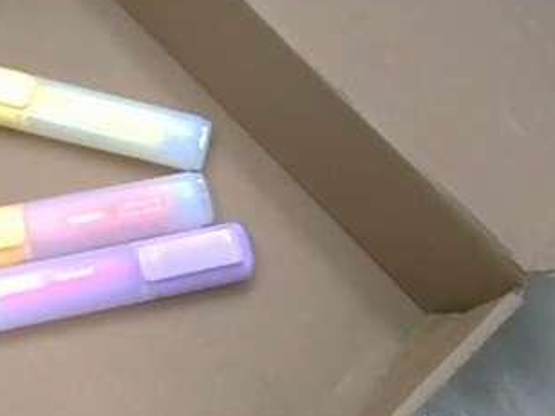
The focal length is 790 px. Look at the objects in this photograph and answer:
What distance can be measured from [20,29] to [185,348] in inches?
6.08

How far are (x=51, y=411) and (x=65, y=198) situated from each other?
82 millimetres

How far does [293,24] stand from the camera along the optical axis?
0.969ft

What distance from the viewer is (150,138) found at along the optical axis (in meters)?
0.313

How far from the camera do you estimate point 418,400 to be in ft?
0.820

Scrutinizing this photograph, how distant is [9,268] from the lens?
285mm

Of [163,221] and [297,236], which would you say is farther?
[297,236]

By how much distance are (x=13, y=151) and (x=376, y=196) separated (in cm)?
14.7

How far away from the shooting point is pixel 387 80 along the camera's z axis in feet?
0.974

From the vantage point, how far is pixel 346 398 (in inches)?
12.12

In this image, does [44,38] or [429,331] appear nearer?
[429,331]

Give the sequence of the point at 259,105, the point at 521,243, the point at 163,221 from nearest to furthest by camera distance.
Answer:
the point at 521,243 → the point at 163,221 → the point at 259,105

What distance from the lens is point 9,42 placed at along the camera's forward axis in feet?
1.090

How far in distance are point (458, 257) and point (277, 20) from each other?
10.8 centimetres

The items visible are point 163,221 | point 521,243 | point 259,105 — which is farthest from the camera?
point 259,105

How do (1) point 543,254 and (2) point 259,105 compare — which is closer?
(1) point 543,254

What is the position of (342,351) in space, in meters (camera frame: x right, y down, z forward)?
(0.025, 0.058, 0.314)

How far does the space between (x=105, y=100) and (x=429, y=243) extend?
0.451 feet

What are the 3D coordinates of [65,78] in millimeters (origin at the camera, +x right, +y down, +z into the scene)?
(-90, -55, 332)

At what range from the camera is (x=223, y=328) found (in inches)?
12.09

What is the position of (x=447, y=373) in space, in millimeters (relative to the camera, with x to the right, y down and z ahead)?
(54, 53, 255)

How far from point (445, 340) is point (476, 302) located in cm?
2.5

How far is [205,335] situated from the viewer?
305mm
